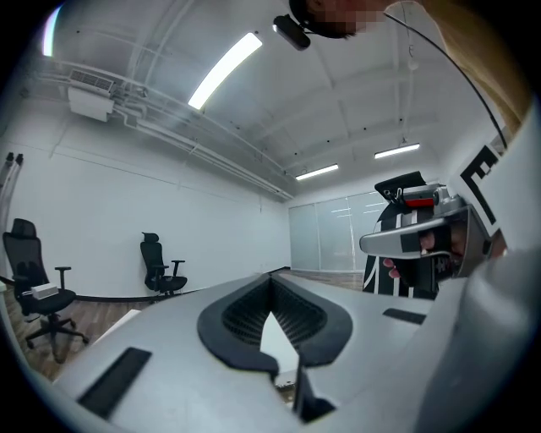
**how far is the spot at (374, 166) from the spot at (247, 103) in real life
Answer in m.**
About 3.96 m

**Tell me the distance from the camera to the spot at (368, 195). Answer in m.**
About 3.22 m

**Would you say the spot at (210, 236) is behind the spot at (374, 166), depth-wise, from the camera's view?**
No

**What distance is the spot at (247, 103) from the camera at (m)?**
About 2.07 m

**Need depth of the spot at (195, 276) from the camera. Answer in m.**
About 2.12 m

